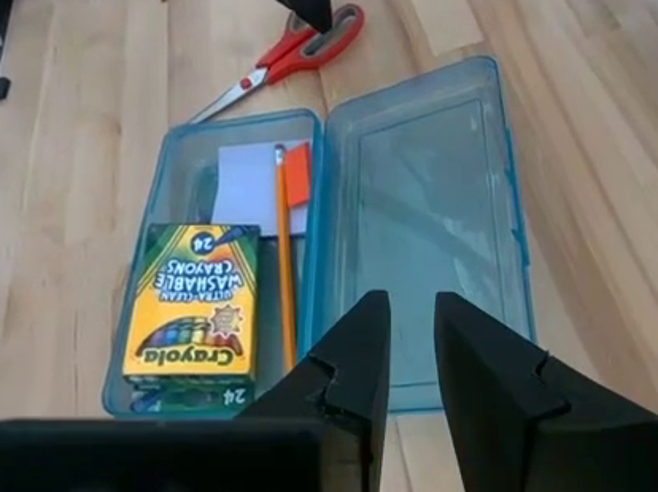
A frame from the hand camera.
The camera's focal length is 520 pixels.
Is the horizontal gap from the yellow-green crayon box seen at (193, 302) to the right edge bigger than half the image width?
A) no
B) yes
B

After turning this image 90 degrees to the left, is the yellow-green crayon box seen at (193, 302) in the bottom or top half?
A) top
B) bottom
B

